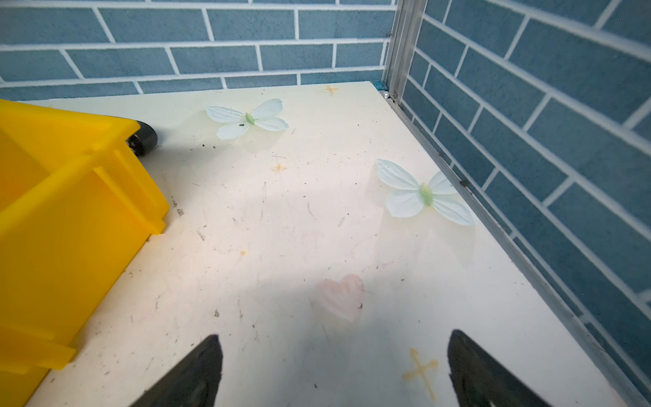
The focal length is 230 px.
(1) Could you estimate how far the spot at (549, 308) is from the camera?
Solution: Looks like 18 cm.
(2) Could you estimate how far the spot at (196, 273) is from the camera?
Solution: Looks like 18 cm.
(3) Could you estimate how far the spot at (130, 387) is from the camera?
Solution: Looks like 13 cm.
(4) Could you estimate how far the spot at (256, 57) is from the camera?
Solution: Looks like 37 cm.
